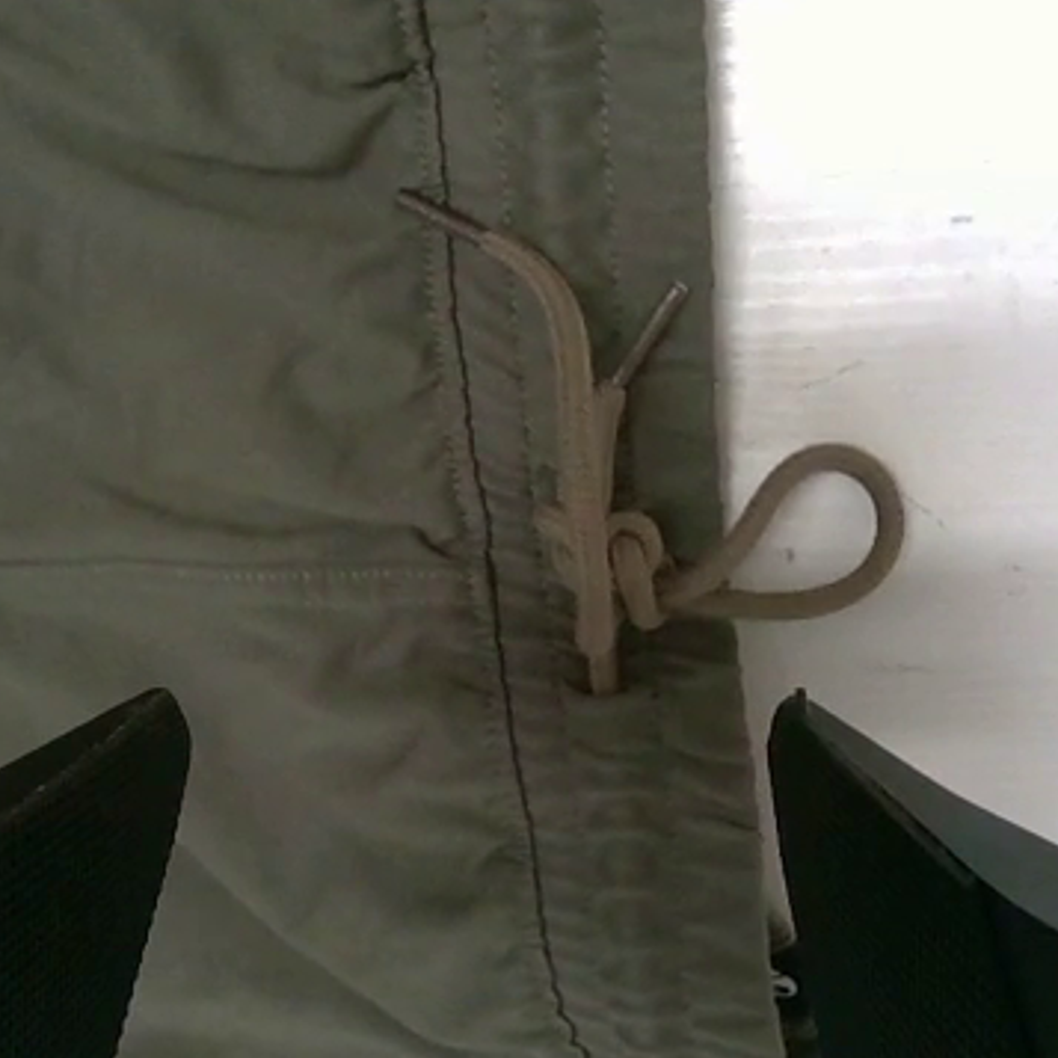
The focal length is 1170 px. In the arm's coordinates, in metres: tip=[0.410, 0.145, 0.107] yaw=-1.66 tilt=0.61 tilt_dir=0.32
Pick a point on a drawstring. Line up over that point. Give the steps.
Drawstring: at (617, 570)
Spot straight below the gripper: (594, 555)
Offset right in the picture ≈ 0.004 m
Offset up in the picture ≈ -0.004 m
Picture right, in the arm's axes = (cos(yaw), sin(yaw)) = (cos(-1.66), sin(-1.66)) = (-0.089, -0.996)
Picture up, in the arm's axes = (-sin(yaw), cos(yaw)) = (0.996, -0.089)
Move = offset right × picture right + offset up × picture up = 0.004 × (-0.089, -0.996) + (-0.004) × (0.996, -0.089) = (-0.004, -0.004) m
New position = tip + move = (0.410, 0.145) + (-0.004, -0.004) = (0.406, 0.141) m
Length of the move = √((-0.004)² + (-0.004)²) = 0.006 m
Lined up to begin with (within 0.02 m)? 0.006 < 0.02, so yes
